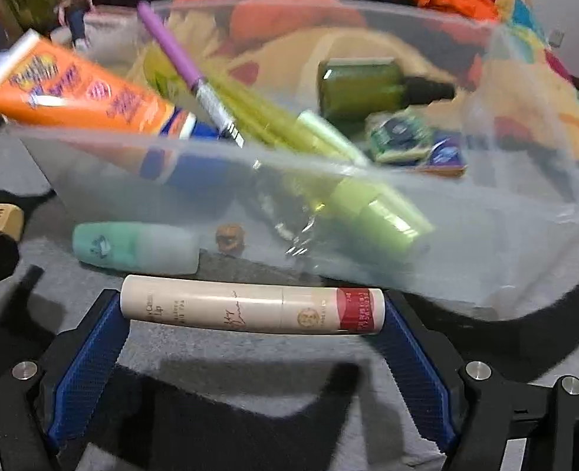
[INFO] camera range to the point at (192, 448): 5.0 in
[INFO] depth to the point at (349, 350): 5.9 in
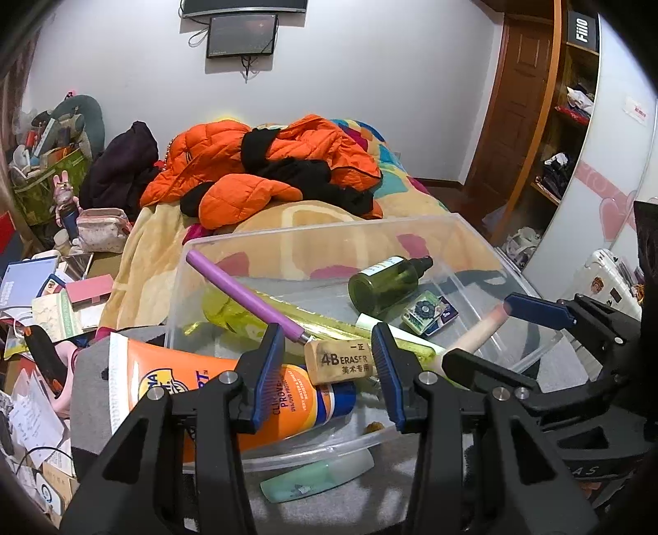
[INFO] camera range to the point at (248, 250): 7.5 in
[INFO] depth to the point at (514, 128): 57.1 in
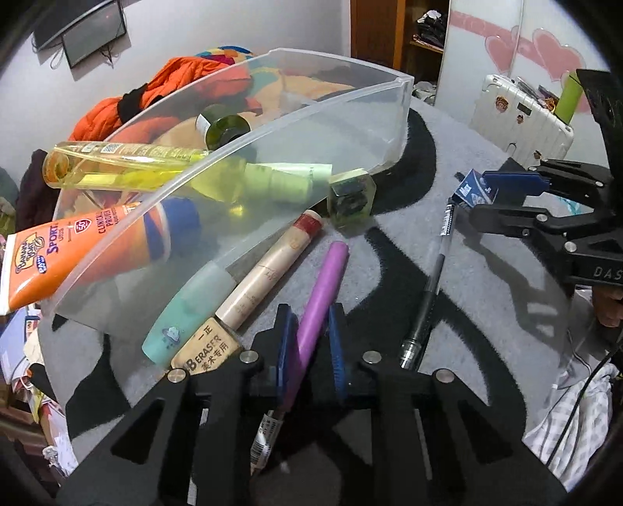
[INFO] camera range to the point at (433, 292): 4.7 in
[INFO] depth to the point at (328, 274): 5.1 in
